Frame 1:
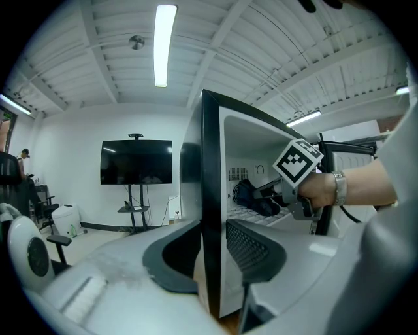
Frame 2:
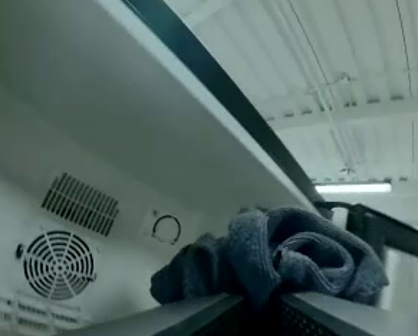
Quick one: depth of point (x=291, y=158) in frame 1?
Its depth is about 152 mm.
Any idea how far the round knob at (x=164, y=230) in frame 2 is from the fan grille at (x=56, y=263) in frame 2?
151 mm or so.
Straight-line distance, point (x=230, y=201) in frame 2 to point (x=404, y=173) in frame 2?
About 3208 mm.
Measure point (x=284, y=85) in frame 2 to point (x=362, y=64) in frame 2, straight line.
About 823 mm.
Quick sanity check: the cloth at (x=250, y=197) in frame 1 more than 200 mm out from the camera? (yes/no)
Yes
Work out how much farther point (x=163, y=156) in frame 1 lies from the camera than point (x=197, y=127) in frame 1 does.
1368 mm more distance.
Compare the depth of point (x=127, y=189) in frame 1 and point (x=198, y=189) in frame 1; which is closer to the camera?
I'd say point (x=198, y=189) in frame 1.
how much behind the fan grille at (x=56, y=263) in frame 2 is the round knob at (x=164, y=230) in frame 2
Around 103 mm deeper.
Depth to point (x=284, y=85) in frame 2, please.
Close to 2140 mm.
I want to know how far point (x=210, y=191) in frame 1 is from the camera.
100 mm, roughly.
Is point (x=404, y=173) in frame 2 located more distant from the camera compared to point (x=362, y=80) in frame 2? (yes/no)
Yes
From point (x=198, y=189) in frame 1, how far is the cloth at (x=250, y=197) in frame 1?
It's about 205 mm.
